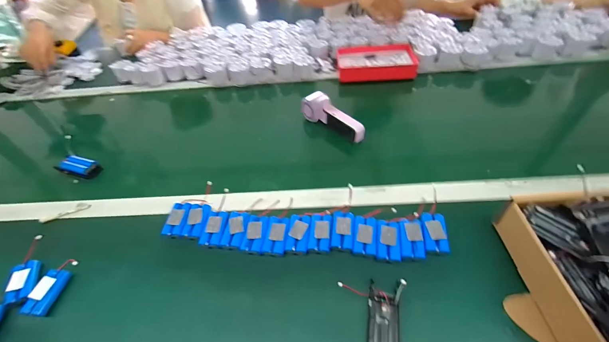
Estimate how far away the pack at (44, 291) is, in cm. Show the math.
Edge pixels: (63, 269), (31, 315)
Physical size: about 8.7 cm
Apparent size = sqrt((63 - 31)^2 + (315 - 269)^2) = 56 px
Focal length: about 280 px
Distance = focal length * physical size / apparent size = 280 * 8.7 / 56 = 43.5 cm
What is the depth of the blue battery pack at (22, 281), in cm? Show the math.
Edge pixels: (30, 259), (14, 303)
Physical size: about 7.5 cm
Apparent size = sqrt((30 - 14)^2 + (303 - 259)^2) = 47 px
Distance = focal length * physical size / apparent size = 280 * 7.5 / 47 = 44.7 cm
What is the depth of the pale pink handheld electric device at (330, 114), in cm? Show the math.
Edge pixels: (301, 100), (365, 130)
Physical size: about 16.3 cm
Apparent size = sqrt((365 - 301)^2 + (130 - 100)^2) = 71 px
Distance = focal length * physical size / apparent size = 280 * 16.3 / 71 = 64.3 cm
